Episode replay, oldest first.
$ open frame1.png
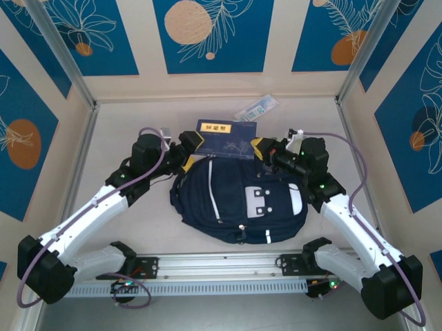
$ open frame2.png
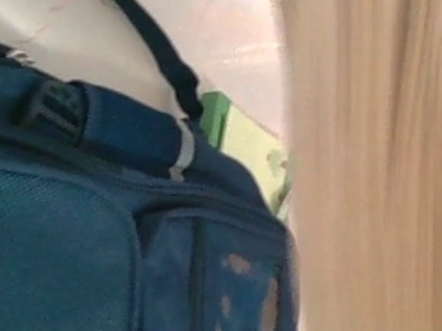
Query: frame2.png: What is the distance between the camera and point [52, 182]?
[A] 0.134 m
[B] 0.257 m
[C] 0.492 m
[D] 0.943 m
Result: [B] 0.257 m
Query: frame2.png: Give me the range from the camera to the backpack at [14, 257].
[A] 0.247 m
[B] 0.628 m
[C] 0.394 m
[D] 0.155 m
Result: [A] 0.247 m
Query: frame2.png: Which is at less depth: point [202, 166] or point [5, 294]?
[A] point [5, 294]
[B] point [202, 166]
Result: [A] point [5, 294]
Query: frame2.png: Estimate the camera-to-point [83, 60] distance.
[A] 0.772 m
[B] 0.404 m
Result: [B] 0.404 m
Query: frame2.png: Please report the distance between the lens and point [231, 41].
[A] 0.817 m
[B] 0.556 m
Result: [B] 0.556 m
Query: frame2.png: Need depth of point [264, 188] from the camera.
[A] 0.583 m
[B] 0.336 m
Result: [A] 0.583 m
